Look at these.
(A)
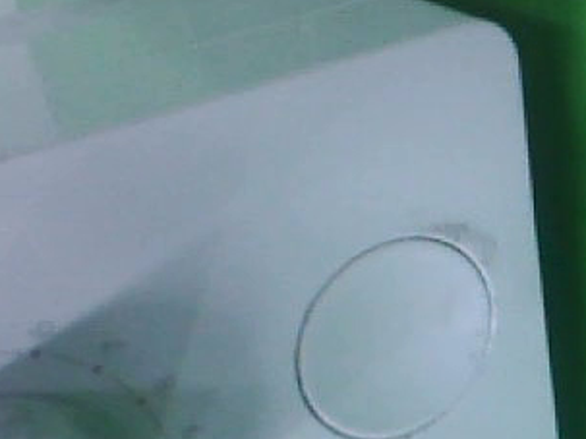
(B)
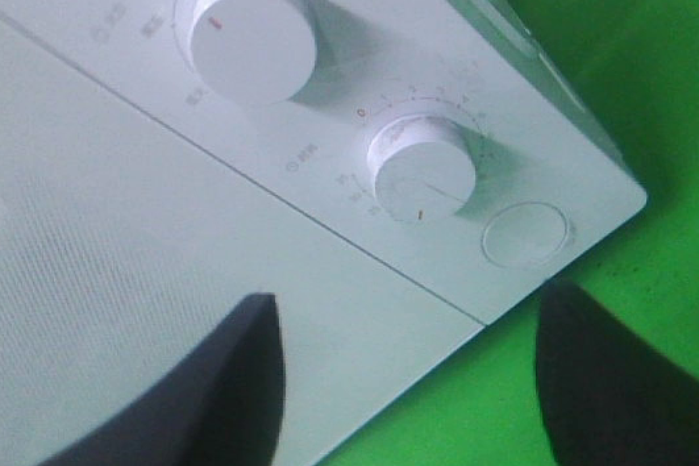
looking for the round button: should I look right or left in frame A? right
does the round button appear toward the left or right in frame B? right
